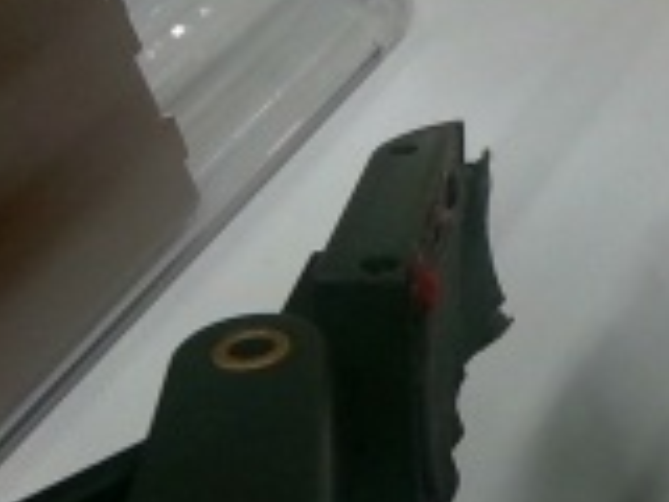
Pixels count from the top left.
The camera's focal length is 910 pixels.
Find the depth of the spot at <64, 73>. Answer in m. 0.113 m
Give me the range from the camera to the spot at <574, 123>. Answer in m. 0.154 m
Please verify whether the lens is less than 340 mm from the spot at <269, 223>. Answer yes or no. yes
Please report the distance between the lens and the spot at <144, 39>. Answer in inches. 5.0 in
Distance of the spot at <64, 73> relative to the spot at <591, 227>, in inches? 3.1 in
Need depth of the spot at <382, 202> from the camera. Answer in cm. 8.6 cm
